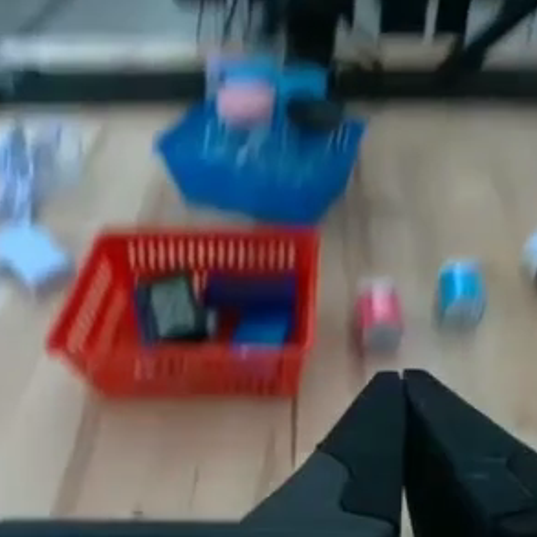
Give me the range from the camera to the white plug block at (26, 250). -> Looks like 0.453m.
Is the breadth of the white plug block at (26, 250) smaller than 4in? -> Yes.
